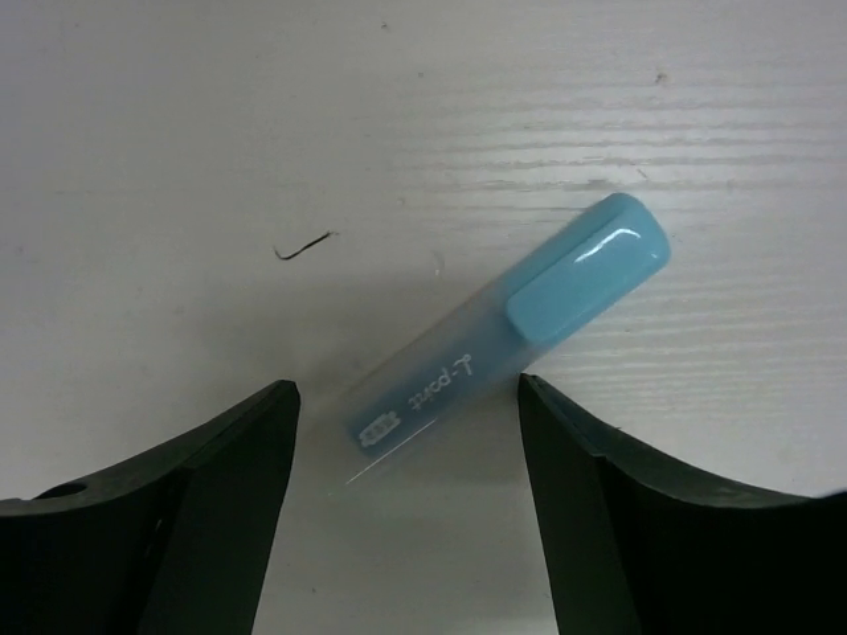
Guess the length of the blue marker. 0.114 m
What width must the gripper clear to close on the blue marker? 0.025 m
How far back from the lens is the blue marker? 0.139 m
